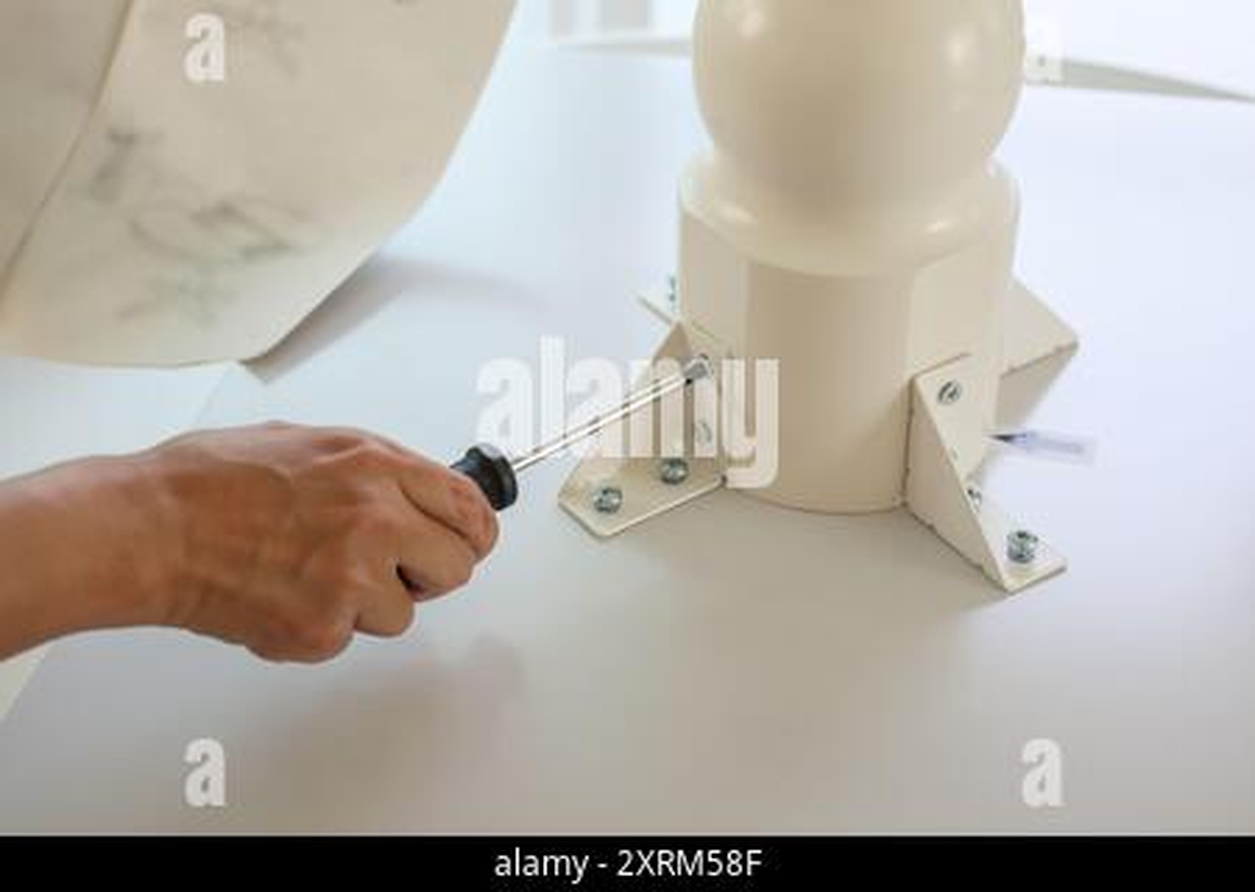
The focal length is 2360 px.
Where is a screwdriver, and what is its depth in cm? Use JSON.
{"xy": [508, 469], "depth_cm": 101.7}
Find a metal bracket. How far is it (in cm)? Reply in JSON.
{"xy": [955, 486], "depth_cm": 102.5}
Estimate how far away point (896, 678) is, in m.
0.98
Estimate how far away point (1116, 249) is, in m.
1.21
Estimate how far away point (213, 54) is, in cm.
104.1
